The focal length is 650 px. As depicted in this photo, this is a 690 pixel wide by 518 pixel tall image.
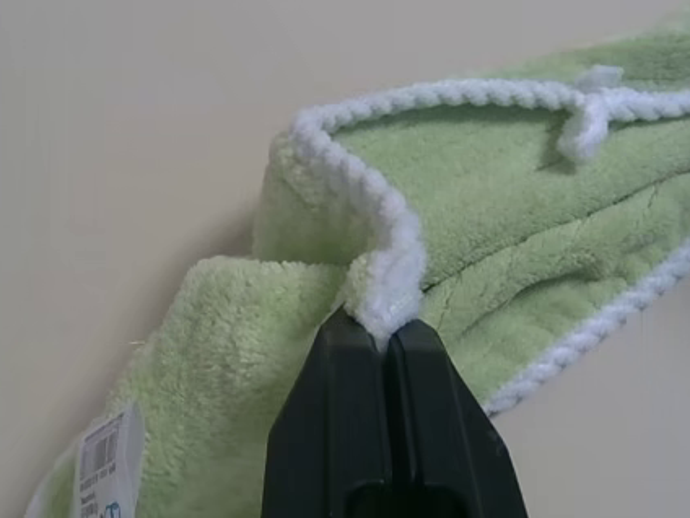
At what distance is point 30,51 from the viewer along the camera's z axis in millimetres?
264

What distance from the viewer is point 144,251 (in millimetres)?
229

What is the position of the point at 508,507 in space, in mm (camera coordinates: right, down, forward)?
(20, 31, 80)

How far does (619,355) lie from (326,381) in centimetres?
14.3

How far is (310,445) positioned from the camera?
3.42 inches

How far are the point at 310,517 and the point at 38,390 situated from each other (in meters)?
0.165

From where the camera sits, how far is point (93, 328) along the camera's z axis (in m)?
0.217

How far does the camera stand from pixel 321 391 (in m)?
0.097

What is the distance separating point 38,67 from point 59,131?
34 millimetres

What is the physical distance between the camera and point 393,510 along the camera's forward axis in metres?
0.086

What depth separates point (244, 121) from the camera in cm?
24.9

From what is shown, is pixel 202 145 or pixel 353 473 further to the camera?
pixel 202 145

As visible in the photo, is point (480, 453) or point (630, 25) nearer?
point (480, 453)

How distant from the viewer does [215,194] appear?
0.238 m

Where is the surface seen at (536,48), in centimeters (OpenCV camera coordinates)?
(7.4, -8.1, 25.6)

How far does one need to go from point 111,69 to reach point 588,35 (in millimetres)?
189

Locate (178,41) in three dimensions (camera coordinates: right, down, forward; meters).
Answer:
(-0.068, -0.089, 0.263)

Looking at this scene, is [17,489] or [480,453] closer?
[480,453]

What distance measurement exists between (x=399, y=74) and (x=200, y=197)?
0.297 ft

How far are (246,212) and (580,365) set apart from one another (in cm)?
12.5

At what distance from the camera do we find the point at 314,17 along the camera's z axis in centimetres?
26.5
